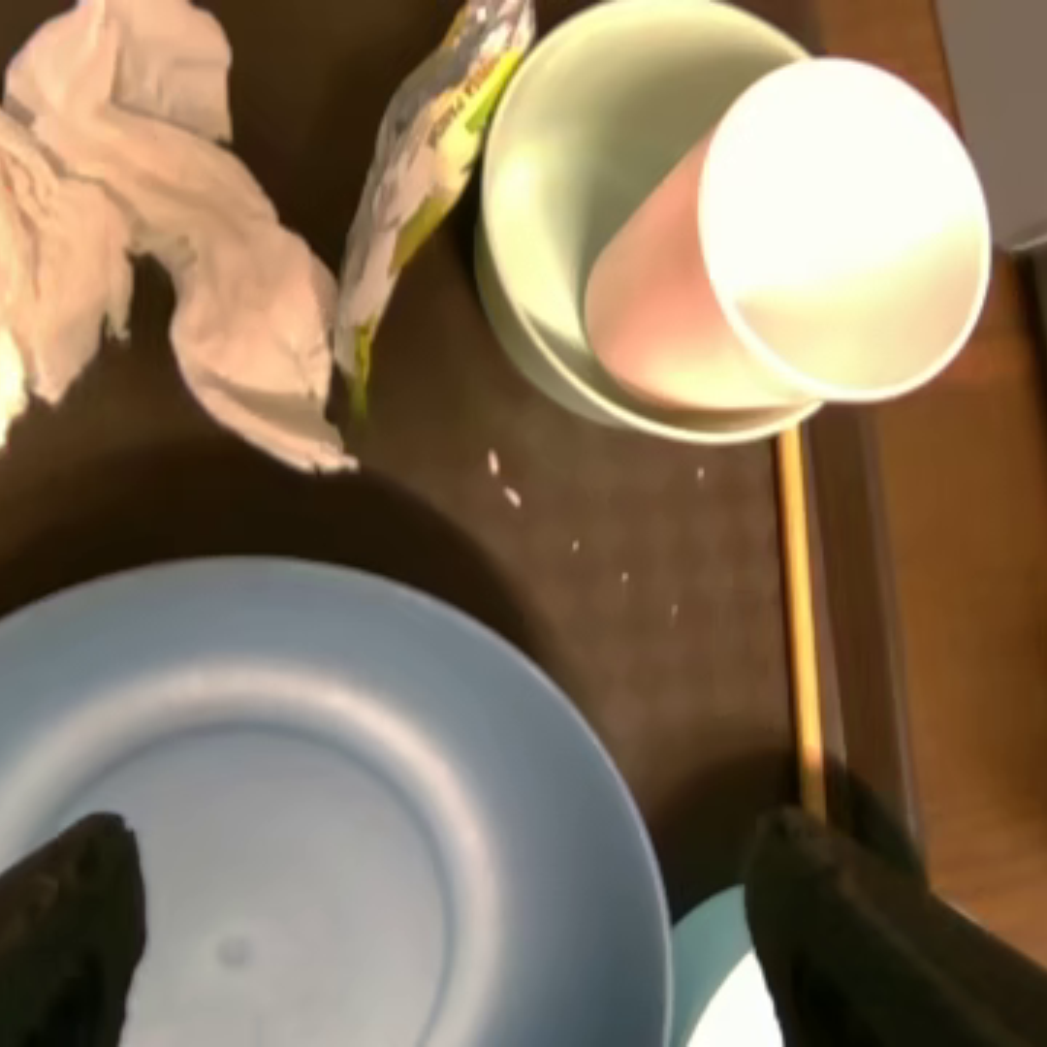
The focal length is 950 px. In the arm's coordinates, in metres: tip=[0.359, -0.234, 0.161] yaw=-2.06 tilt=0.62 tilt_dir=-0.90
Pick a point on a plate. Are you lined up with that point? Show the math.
Plate: pixel (362, 783)
Going straight down, the gripper lands at: (264, 714)
Offset right in the picture: about 0.027 m
Offset up in the picture: about -0.019 m
Picture right, in the arm's axes = (cos(yaw), sin(yaw)) = (cos(-2.06), sin(-2.06)) = (-0.470, -0.883)
Picture up, in the arm's axes = (-sin(yaw), cos(yaw)) = (0.883, -0.470)
Move = offset right * picture right + offset up * picture up = 0.027 * (-0.470, -0.883) + (-0.019) * (0.883, -0.470) = (-0.029, -0.015) m
New position = tip + move = (0.359, -0.234) + (-0.029, -0.015) = (0.330, -0.249) m
Distance to move = sqrt((-0.029)^2 + (-0.015)^2) = 0.033 m
Lined up (within 0.02 m)? 0.033 >= 0.02, so no
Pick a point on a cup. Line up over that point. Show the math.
Cup: pixel (795, 266)
Going straight down, the gripper lands at: (264, 714)
Offset right in the picture: about 0.122 m
Offset up in the picture: about 0.115 m
Picture right, in the arm's axes = (cos(yaw), sin(yaw)) = (cos(-2.06), sin(-2.06)) = (-0.470, -0.883)
Picture up, in the arm's axes = (-sin(yaw), cos(yaw)) = (0.883, -0.470)
Move = offset right * picture right + offset up * picture up = 0.122 * (-0.470, -0.883) + 0.115 * (0.883, -0.470) = (0.044, -0.162) m
New position = tip + move = (0.359, -0.234) + (0.044, -0.162) = (0.403, -0.396) m
Distance to move = sqrt(0.044^2 + (-0.162)^2) = 0.168 m
Already lined up (within 0.02 m)? 0.168 >= 0.02, so no
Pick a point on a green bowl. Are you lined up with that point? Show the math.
Green bowl: pixel (641, 71)
Going straight down, the gripper lands at: (264, 714)
Offset right in the picture: about 0.095 m
Offset up in the picture: about 0.179 m
Picture right, in the arm's axes = (cos(yaw), sin(yaw)) = (cos(-2.06), sin(-2.06)) = (-0.470, -0.883)
Picture up, in the arm's axes = (-sin(yaw), cos(yaw)) = (0.883, -0.470)
Move = offset right * picture right + offset up * picture up = 0.095 * (-0.470, -0.883) + 0.179 * (0.883, -0.470) = (0.113, -0.168) m
New position = tip + move = (0.359, -0.234) + (0.113, -0.168) = (0.472, -0.402) m
Distance to move = sqrt(0.113^2 + (-0.168)^2) = 0.202 m
Lined up (within 0.02 m)? 0.202 >= 0.02, so no
